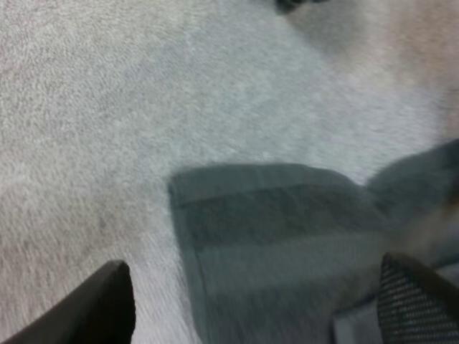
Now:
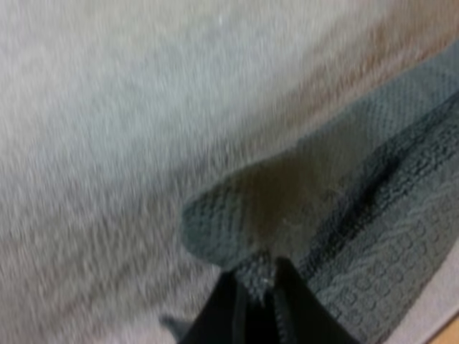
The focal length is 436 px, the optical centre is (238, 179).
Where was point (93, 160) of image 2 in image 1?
out of view
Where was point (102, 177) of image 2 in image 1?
out of view
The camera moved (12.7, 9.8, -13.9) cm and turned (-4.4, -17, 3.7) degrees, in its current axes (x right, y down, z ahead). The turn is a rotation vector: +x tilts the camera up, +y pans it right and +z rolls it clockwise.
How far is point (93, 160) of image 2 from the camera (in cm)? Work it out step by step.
In image 1: out of view, so can't triangulate
Depth by eye ≈ 37.2 cm
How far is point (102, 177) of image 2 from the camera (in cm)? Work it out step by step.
In image 1: out of view, so can't triangulate
Depth by eye ≈ 37.1 cm
